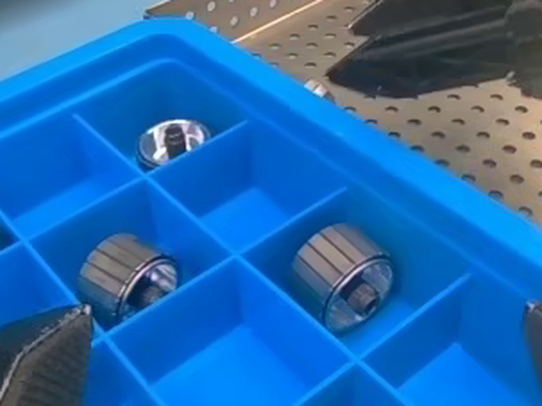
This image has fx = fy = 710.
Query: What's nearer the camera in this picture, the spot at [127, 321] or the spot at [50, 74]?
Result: the spot at [127, 321]
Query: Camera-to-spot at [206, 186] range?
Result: 11.3 in
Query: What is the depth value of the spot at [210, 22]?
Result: 15.8 in
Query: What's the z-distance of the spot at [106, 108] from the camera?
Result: 11.9 in
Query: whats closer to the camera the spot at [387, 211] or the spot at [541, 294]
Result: the spot at [541, 294]
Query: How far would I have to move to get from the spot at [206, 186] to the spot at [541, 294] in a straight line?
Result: 5.4 in
